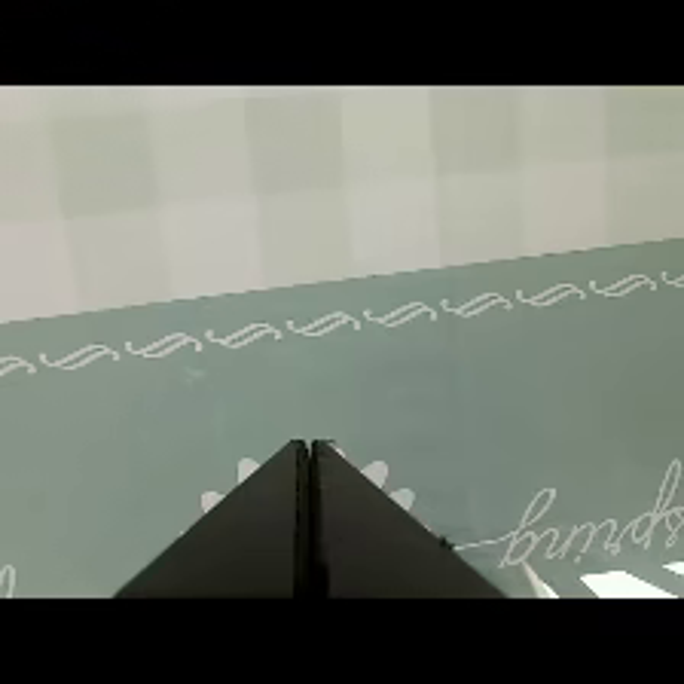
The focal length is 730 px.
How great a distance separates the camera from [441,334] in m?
0.331

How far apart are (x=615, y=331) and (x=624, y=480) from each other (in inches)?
2.92

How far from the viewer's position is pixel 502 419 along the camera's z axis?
1.123ft

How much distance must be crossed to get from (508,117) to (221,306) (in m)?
0.149

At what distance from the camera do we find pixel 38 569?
32.4 centimetres

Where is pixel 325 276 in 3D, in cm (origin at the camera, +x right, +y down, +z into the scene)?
(0.3, -3.4, 32.0)

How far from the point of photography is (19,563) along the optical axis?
0.322 meters

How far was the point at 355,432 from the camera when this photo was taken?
0.333m

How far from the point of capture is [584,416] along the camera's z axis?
34.8cm

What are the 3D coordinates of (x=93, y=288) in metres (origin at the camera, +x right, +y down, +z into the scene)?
(-0.094, -0.027, 0.308)

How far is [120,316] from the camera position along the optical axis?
0.311 metres

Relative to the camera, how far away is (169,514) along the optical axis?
0.328m

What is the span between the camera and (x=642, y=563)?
1.196ft

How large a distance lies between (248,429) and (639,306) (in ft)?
0.623

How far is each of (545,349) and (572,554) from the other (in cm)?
10.4

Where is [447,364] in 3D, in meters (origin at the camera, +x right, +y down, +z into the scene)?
(0.059, 0.005, 0.334)

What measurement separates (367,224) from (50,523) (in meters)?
0.191

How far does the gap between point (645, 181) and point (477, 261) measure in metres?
0.085
